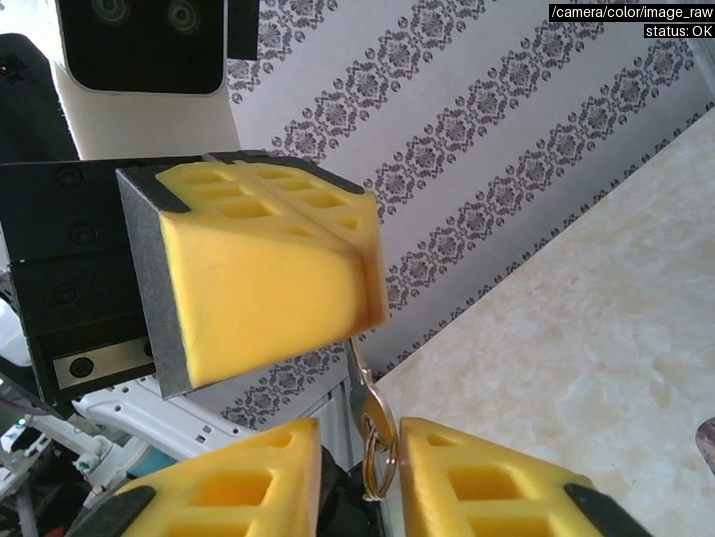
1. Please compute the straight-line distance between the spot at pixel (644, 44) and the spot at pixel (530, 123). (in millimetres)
196
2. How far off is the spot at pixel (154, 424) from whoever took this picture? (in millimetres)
417
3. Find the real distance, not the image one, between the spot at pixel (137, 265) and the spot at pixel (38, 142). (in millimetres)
103
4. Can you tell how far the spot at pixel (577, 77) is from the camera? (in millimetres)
647
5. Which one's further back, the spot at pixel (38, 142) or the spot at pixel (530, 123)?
spot at pixel (530, 123)
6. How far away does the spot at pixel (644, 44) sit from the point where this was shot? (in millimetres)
639
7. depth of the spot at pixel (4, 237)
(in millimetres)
107
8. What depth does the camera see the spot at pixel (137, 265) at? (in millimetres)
106
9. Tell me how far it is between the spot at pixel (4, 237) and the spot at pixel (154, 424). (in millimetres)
362
